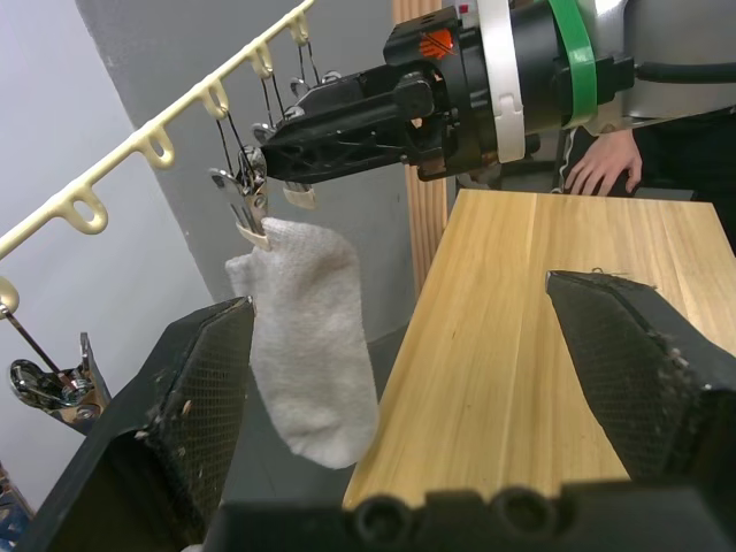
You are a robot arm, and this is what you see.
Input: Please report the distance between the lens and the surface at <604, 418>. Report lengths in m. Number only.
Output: 0.09
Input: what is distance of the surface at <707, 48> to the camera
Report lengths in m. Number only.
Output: 0.15
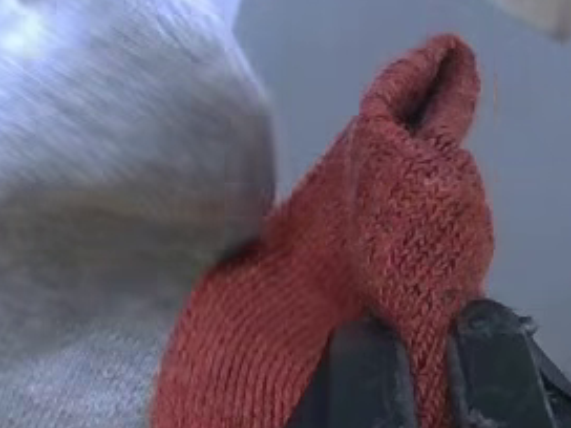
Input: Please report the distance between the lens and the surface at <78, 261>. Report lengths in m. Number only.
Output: 0.11
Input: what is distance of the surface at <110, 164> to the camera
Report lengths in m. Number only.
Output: 0.10
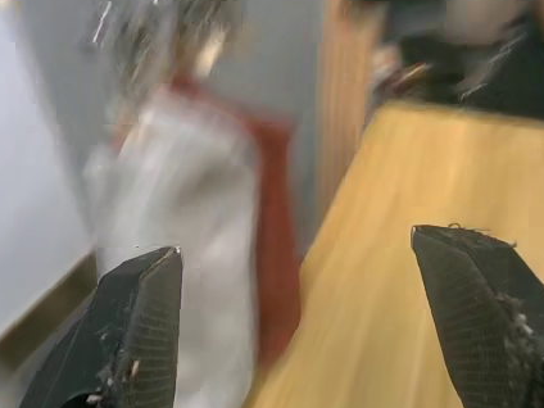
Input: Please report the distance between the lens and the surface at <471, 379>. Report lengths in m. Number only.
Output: 0.08
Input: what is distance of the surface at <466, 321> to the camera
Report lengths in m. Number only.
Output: 0.08
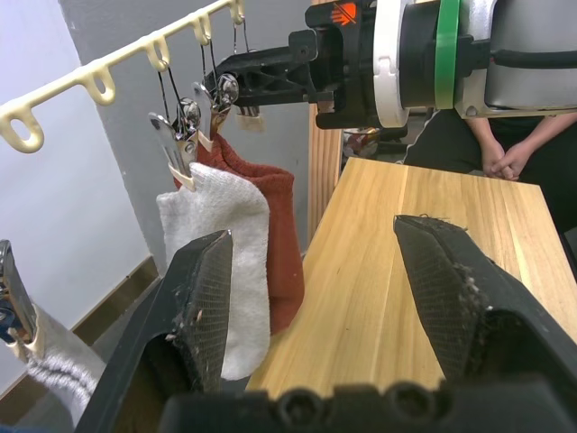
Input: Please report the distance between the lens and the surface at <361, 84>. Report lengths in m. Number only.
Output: 0.17
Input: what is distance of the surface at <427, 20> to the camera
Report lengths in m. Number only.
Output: 0.16
